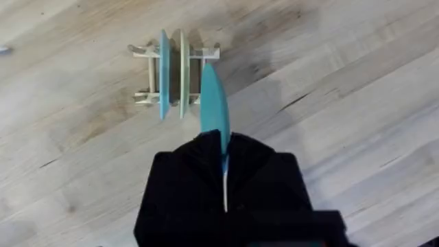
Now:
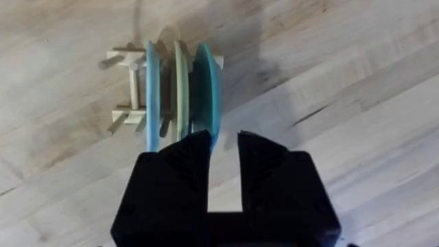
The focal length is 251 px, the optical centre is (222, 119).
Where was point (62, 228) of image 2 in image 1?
[88, 198]
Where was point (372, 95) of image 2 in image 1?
[347, 84]
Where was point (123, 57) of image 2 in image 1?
[144, 50]
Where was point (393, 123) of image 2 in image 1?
[369, 109]
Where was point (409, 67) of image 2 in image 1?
[375, 61]
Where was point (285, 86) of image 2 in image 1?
[271, 77]
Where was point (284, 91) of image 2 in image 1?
[271, 81]
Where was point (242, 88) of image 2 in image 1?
[237, 78]
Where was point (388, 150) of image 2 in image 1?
[368, 134]
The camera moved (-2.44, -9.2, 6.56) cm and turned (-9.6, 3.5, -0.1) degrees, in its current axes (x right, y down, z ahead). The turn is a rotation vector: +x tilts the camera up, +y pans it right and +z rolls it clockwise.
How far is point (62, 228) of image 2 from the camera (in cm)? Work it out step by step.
Match in image 1: (88, 198)
Lens distortion: small
Corrected for the turn = (88, 198) rotated by (9.6, -3.5, 0.1) degrees = (73, 155)
Shift in y = 155 − 228 = -73 px
Pixels from centre = 155 − 119 = 36 px
Depth = (focal length × move down − pixels from centre × move ahead) ÷ shift = (251 × (-9.2) − 36 × 6.56) ÷ (-73) = (-2309.2 − 236.16) ÷ (-73) = -2545.36 ÷ (-73) = 34.9 cm
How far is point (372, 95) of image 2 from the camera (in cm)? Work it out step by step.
Match in image 1: (347, 84)
Lens distortion: small
Corrected for the turn = (347, 84) rotated by (9.6, -3.5, 0.1) degrees = (333, 42)
Shift in y = 42 − 95 = -53 px
Pixels from centre = 42 − 119 = -77 px
Depth = (focal length × move down − pixels from centre × move ahead) ÷ shift = (251 × (-9.2) − (-77) × 6.56) ÷ (-53) = (-2309.2 − (-505.12)) ÷ (-53) = -1804.08 ÷ (-53) = 34.0 cm
